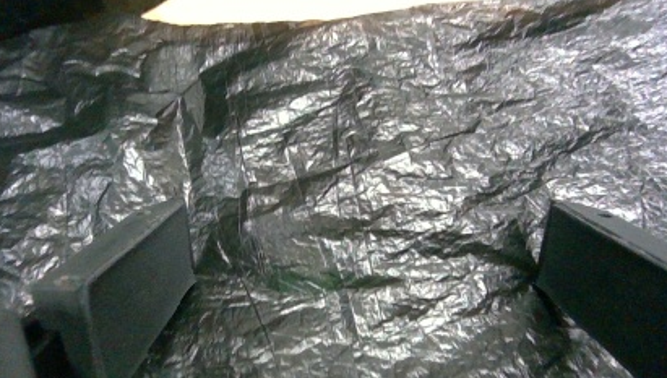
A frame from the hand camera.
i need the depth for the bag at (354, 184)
about 4.3 inches

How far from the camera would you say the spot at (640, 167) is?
about 4.4 inches

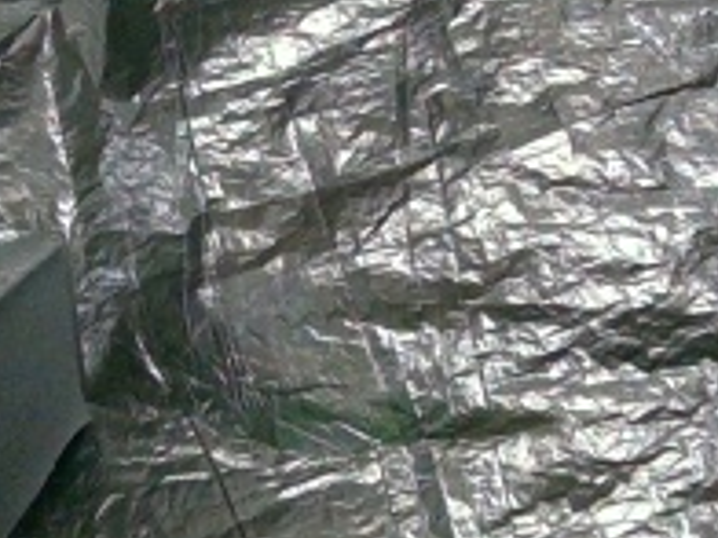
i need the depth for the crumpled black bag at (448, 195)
about 4.3 inches

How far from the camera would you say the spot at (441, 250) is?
about 4.1 inches

